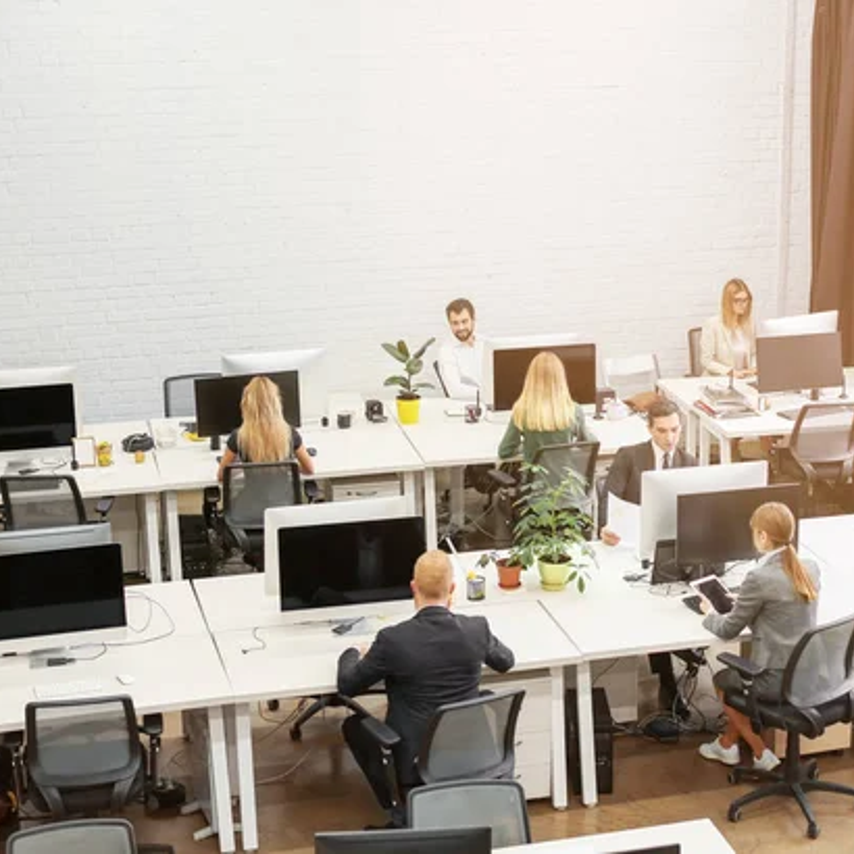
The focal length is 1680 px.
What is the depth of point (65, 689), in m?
6.348
